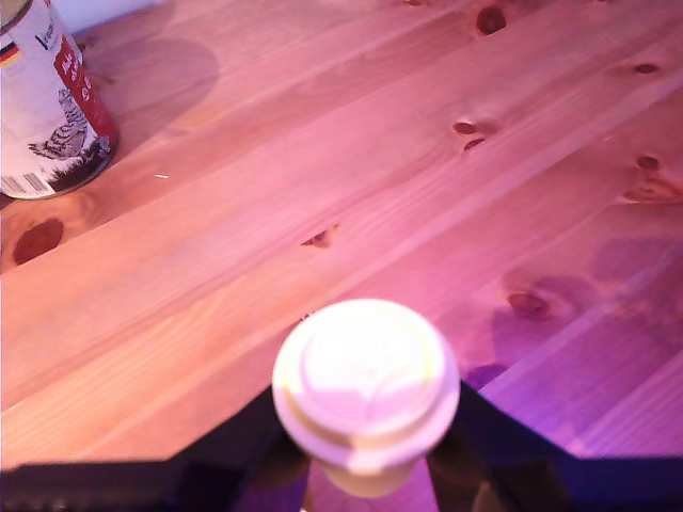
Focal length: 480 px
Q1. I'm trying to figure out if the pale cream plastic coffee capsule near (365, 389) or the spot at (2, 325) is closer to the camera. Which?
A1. pale cream plastic coffee capsule near (365, 389)

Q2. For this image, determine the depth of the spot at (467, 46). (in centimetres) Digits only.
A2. 42.2

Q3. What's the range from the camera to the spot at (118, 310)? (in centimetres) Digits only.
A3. 29.8

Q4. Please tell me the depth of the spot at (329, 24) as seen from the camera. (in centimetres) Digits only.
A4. 45.0

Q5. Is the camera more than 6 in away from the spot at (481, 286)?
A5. yes

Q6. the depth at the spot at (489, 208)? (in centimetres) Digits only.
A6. 32.7

